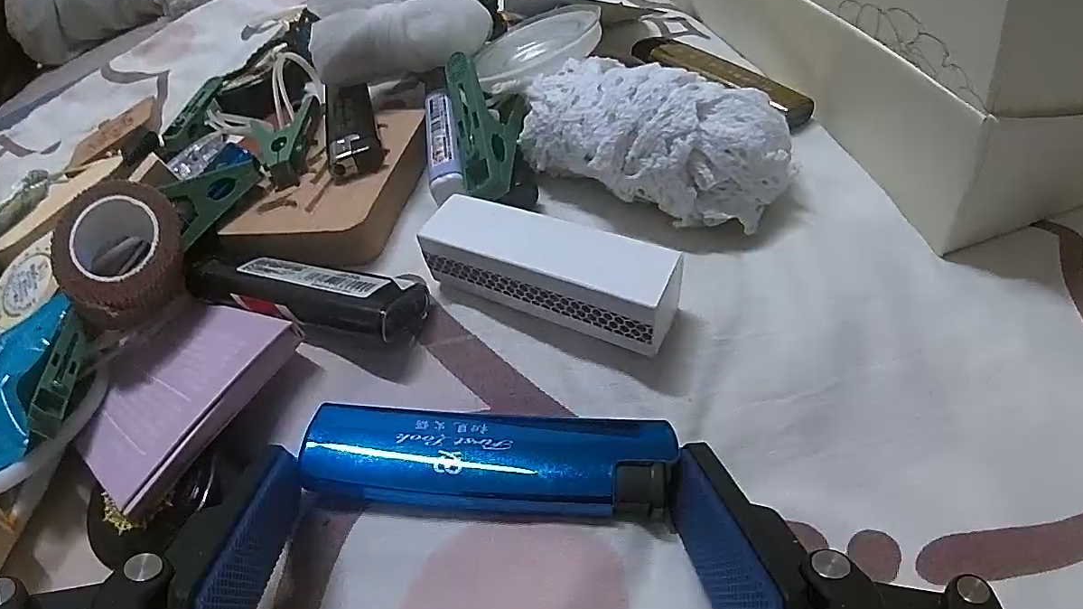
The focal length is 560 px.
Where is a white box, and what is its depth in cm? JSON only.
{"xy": [553, 272], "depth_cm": 12.5}
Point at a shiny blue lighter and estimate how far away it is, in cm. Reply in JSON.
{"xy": [490, 454], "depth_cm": 10.6}
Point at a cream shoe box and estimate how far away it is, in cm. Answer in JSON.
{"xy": [932, 44], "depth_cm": 10.5}
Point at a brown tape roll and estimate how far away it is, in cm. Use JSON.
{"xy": [118, 251], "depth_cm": 13.9}
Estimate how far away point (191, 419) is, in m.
0.114
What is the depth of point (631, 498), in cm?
9.8
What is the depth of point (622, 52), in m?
0.215
